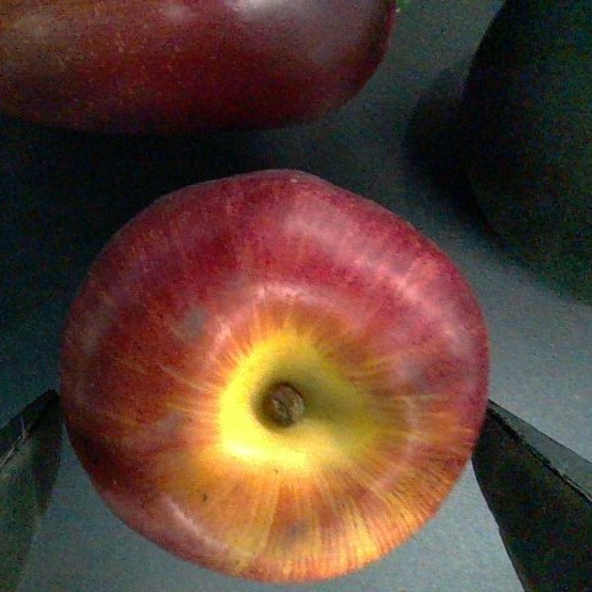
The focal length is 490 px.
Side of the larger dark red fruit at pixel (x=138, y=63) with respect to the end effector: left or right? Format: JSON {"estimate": "left"}
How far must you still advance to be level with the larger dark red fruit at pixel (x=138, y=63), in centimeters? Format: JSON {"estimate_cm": 1.8}
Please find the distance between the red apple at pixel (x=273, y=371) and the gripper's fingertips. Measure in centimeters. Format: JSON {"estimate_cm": 2.9}
